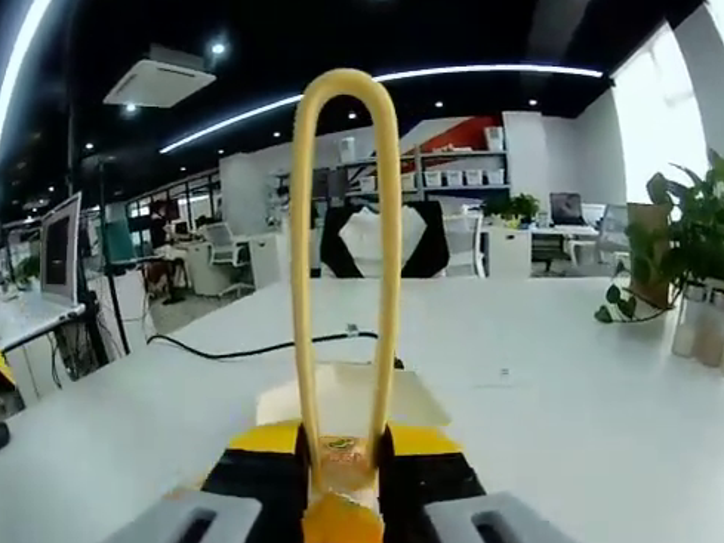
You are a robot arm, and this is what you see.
> When you look at this picture and think about how far things are from the camera, which would you say is nearer, the point at [450, 355] or the pale hexagonal container @ [413, 397]?
A) the pale hexagonal container @ [413, 397] B) the point at [450, 355]
A
> Range to the point at [179, 460]?
A) 25.0 centimeters B) 12.8 centimeters C) 48.7 centimeters D) 6.6 centimeters
A
> what depth is the point at [102, 386] at
A) 37.4 centimeters B) 53.5 centimeters
A
> Which one is closer up, the point at [329, 284] or the point at [570, 373]?
A) the point at [570, 373] B) the point at [329, 284]
A
> Could you estimate how far the point at [285, 96] is from the camera?
A) 358.2 centimeters B) 531.4 centimeters C) 241.5 centimeters
A
